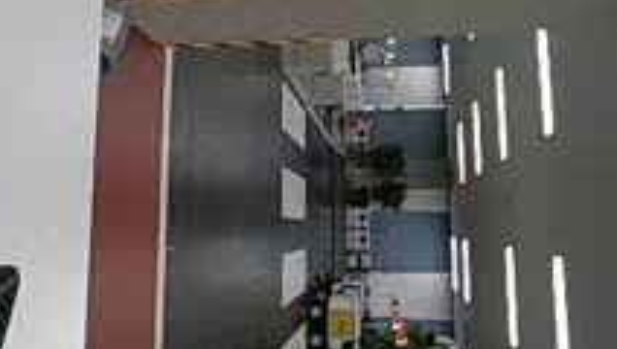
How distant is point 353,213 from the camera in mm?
10932

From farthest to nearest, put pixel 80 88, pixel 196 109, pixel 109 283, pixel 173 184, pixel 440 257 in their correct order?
pixel 440 257
pixel 196 109
pixel 173 184
pixel 109 283
pixel 80 88

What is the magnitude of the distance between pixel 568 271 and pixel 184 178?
400.7 cm

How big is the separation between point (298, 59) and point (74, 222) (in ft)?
22.016

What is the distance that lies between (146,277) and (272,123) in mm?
3421

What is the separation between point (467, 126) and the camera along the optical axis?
10.114 m

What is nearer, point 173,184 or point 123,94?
point 123,94

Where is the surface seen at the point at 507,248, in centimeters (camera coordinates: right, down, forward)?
(262.5, 96.2, 873.2)

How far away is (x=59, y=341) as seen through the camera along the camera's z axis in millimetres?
526

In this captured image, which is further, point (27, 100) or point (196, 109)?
point (196, 109)

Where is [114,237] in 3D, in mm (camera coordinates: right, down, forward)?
(-783, 250, 2536)

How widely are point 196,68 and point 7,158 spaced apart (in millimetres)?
3352

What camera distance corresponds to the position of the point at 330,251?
10.806 metres

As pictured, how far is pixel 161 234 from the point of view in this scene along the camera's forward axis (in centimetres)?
308.8

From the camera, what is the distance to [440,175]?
1081.4 cm

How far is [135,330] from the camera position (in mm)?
2760

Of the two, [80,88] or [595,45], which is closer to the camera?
[80,88]

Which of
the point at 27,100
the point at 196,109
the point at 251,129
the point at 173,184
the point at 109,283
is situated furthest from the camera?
the point at 251,129

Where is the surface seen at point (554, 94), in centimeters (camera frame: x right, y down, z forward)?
(237.7, -79.0, 625.5)

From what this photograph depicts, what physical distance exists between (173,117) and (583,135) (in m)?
3.642

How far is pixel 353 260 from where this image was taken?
35.683ft

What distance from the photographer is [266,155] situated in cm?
592.2

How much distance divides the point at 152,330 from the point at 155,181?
68.7cm
